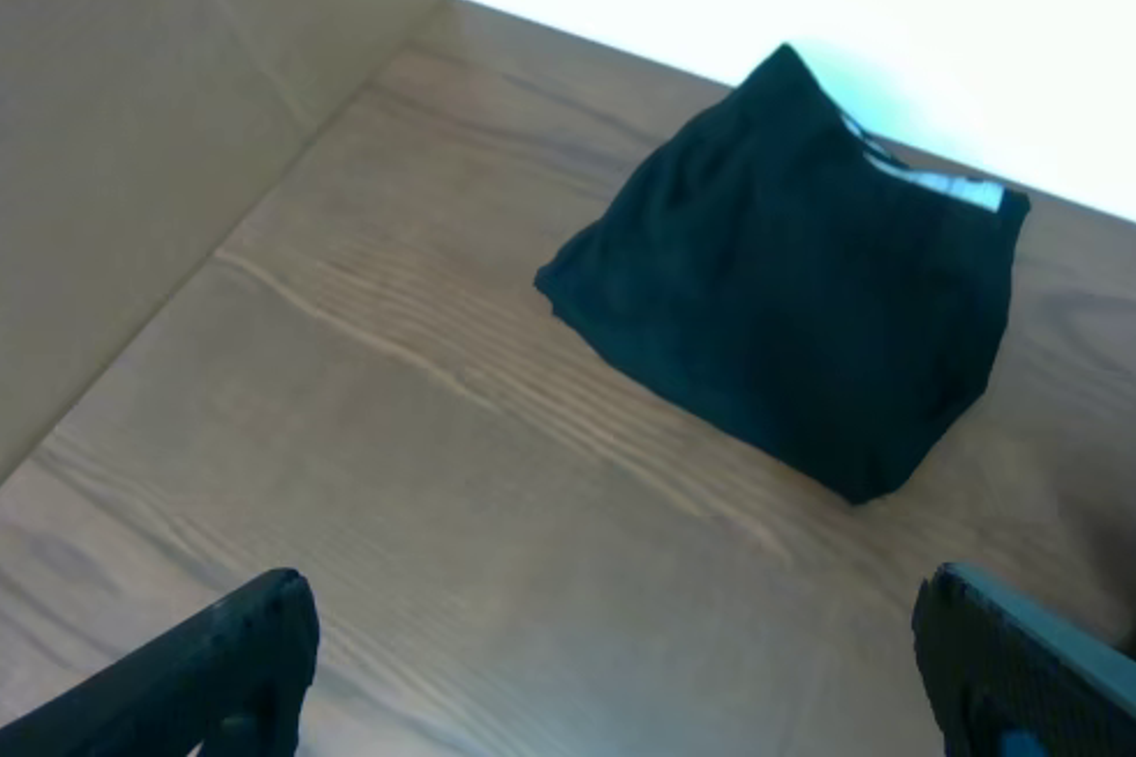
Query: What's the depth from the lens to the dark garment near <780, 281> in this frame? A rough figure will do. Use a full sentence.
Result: In this image, the depth of the dark garment near <780, 281> is roughly 53 cm.
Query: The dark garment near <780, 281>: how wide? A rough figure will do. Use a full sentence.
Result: The span of the dark garment near <780, 281> from edge to edge is 28 cm.
